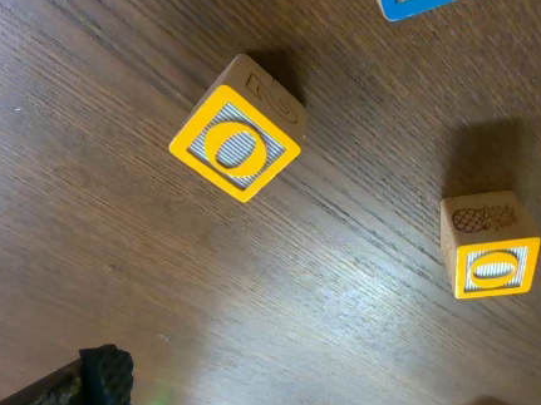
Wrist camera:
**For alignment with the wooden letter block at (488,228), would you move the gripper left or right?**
right

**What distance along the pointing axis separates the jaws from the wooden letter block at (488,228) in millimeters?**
65

